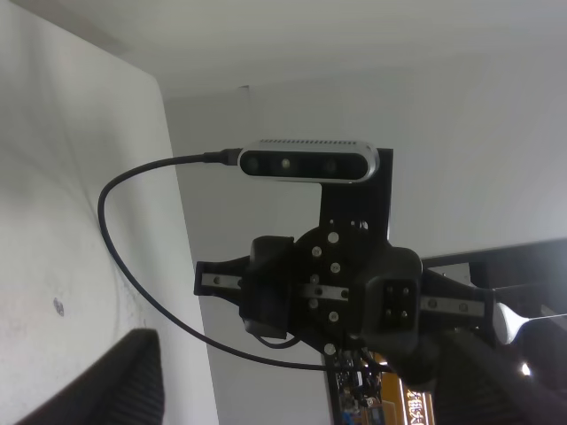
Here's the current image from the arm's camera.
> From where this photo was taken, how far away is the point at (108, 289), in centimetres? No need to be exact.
approx. 47cm
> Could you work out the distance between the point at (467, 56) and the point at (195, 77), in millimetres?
approx. 417mm
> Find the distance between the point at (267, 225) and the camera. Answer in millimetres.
approx. 847mm
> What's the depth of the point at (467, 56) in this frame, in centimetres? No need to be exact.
approx. 84cm
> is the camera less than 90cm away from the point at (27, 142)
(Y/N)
Y
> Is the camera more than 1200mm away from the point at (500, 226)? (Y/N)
N
